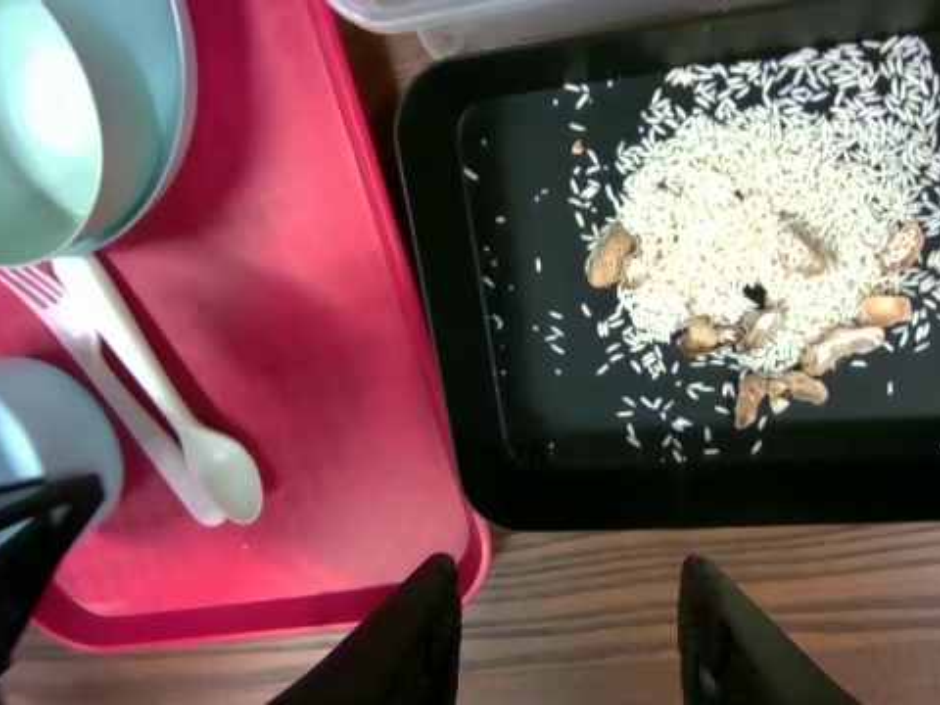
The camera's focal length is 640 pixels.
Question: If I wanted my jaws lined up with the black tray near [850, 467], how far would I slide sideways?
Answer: 12.1 centimetres to the right

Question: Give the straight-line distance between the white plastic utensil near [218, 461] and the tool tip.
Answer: 28.3 centimetres

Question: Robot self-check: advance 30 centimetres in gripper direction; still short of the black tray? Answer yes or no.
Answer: no

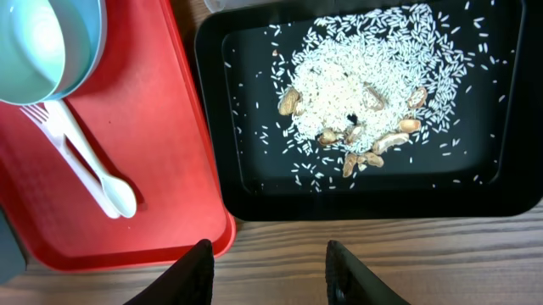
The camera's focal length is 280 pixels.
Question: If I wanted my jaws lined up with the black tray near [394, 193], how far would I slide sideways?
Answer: 12.4 centimetres to the right

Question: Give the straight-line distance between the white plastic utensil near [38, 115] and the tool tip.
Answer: 34.0 centimetres

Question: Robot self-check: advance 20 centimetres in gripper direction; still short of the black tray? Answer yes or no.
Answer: no

